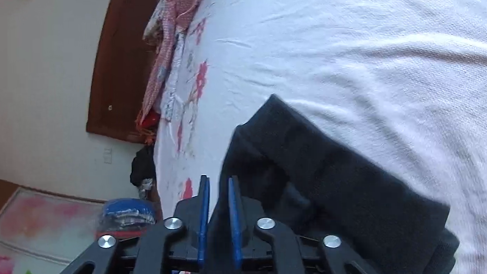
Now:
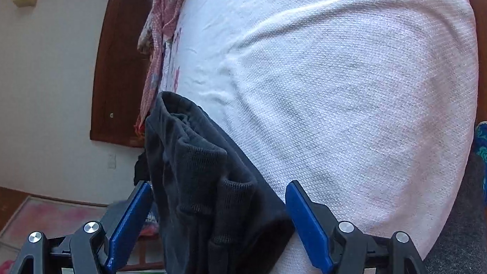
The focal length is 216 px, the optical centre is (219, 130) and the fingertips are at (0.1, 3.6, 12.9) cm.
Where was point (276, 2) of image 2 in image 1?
[432, 19]
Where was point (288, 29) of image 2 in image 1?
[457, 58]
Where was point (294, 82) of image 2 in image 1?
[466, 121]
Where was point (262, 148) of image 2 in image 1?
[418, 189]
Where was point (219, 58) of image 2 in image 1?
[318, 61]
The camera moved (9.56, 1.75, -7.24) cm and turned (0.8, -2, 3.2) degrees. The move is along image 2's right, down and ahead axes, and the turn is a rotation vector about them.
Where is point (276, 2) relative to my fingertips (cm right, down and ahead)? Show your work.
Match in image 1: (432, 19)
Lens distortion: too large to triangulate
Depth by eye ~ 14.1 cm
Right of the camera ~ 4.4 cm
Down from the camera ~ -9.9 cm
Offset = (right, down, depth) - fingertips = (4.4, -9.9, 14.1) - (0.1, 3.6, 12.9) = (4.3, -13.5, 1.2) cm
Between the fingers? no
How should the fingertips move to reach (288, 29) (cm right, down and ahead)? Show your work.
Match in image 1: (457, 58)
Lens distortion: too large to triangulate
Depth by eye ~ 12.8 cm
Right of the camera ~ 4.6 cm
Down from the camera ~ -6.8 cm
Offset = (right, down, depth) - fingertips = (4.6, -6.8, 12.8) - (0.1, 3.6, 12.9) = (4.5, -10.4, -0.1) cm
Between the fingers? no
